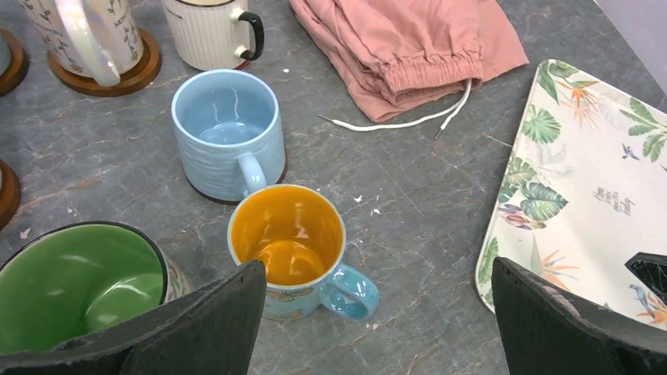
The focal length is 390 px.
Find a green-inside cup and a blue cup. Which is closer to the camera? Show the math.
Green-inside cup: at (83, 279), depth ≈ 30.0 cm
Blue cup: at (224, 111), depth ≈ 38.5 cm
Comparison: 30.0 < 38.5
Closer to the camera: green-inside cup
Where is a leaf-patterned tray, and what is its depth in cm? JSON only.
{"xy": [609, 161], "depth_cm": 56.0}
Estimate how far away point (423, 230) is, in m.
0.450
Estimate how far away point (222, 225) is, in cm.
39.9
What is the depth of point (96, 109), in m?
0.422
